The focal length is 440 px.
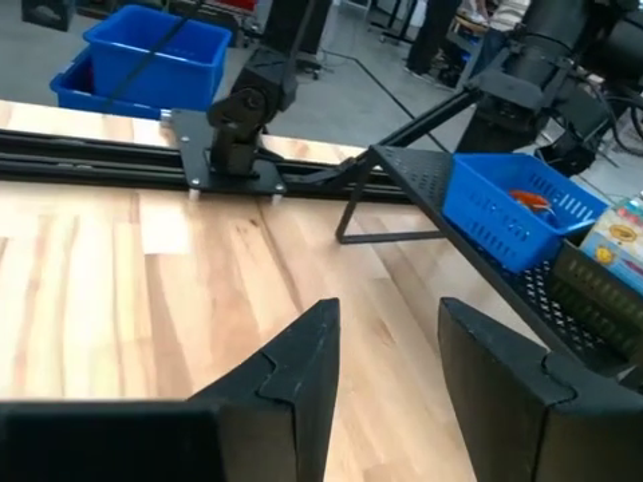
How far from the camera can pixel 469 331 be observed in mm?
82

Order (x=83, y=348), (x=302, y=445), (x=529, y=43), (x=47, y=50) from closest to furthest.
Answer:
(x=302, y=445) < (x=83, y=348) < (x=529, y=43) < (x=47, y=50)

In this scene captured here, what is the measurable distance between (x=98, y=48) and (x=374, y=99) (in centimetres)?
266.2

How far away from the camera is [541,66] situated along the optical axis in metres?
0.41

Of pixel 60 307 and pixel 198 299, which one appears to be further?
pixel 198 299

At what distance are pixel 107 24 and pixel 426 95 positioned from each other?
3.40m

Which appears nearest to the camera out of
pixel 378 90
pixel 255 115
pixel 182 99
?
pixel 255 115

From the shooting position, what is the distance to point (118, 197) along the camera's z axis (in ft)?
1.65

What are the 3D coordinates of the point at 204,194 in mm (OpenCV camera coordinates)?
(-146, -58, 557)

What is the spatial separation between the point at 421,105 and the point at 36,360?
4139 millimetres

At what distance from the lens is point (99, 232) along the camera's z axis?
453mm

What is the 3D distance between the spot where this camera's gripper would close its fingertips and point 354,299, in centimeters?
37.9

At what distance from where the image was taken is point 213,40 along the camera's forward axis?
191.1 centimetres

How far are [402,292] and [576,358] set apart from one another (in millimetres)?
239

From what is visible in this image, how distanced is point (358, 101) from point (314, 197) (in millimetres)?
3245

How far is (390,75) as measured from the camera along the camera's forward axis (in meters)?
4.56

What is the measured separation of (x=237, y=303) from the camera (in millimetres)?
430

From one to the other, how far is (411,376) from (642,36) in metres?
0.40

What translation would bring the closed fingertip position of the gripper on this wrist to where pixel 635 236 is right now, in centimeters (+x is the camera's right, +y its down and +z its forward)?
(19.3, -2.3, 16.7)

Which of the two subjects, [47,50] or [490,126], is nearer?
[490,126]

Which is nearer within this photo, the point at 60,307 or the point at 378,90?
the point at 60,307

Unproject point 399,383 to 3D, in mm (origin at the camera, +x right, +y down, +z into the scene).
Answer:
(75, 136, 406)

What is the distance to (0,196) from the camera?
1.484 ft

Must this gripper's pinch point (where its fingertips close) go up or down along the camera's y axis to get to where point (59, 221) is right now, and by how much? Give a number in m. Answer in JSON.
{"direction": "up", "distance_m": 0.039}

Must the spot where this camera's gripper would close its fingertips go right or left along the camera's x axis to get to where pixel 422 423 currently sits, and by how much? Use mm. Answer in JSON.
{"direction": "right", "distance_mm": 72}

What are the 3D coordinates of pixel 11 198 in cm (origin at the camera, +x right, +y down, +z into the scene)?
(-31.0, -4.2, 45.5)

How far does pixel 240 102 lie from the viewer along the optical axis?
498 millimetres
